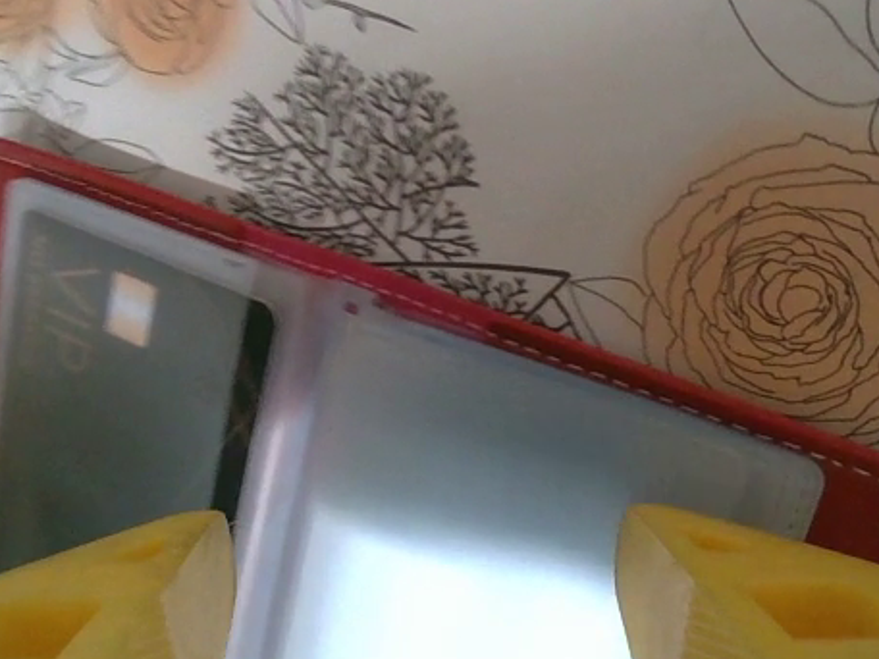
Sliding the black card near x=133, y=357 straight sideways in the image until it meets the wallet, which direction would it travel: right or left? Answer: right
Which side edge of the image does the line-drawn rose near x=831, y=286 fail to be nearer to than the wallet, left or right? Answer: left
If a vertical line through the gripper splits the frame and I delete the piece lacking the line-drawn rose near x=831, y=286, is it the left or right piece that gets deleted? Answer: left
With sorted(objs, key=lambda o: o.x), would the black card near x=133, y=357 appear after or before a detection at the image's centre column? Answer: before
